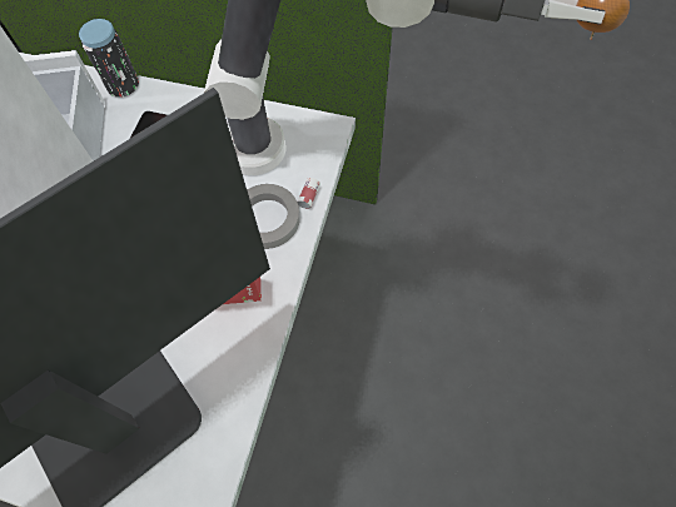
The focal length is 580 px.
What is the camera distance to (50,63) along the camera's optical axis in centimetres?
97.4

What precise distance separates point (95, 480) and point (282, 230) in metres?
0.456

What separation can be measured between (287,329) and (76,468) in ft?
1.168

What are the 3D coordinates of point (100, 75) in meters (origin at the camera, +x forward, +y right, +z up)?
(1.061, -0.457, 0.343)

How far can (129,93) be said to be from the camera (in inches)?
43.72

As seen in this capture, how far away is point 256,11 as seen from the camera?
2.338ft

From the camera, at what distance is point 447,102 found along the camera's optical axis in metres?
2.100

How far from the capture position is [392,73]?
2163 mm

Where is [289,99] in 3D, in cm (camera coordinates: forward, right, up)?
(153.0, -13.2, 42.0)

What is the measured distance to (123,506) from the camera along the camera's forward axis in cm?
81.2

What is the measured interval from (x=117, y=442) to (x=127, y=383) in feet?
0.281

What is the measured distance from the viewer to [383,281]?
1.809 m

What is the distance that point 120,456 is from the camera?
829 mm

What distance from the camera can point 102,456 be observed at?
829 mm

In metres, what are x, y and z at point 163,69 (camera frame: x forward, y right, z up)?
(1.552, -0.490, 0.517)
